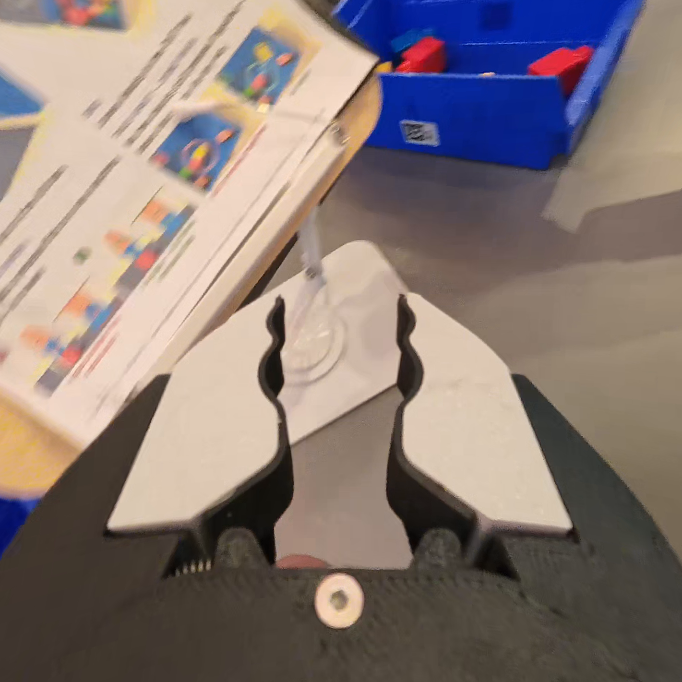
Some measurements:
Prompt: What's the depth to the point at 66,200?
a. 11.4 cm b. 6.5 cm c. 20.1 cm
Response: c

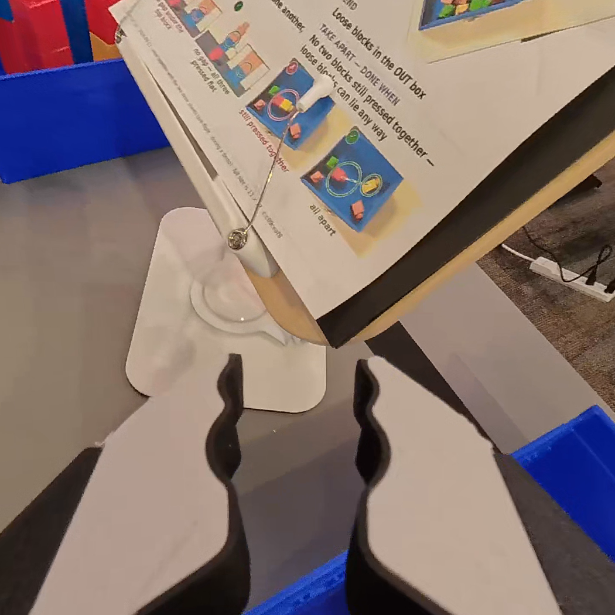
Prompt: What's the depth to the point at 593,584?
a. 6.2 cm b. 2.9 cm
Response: a

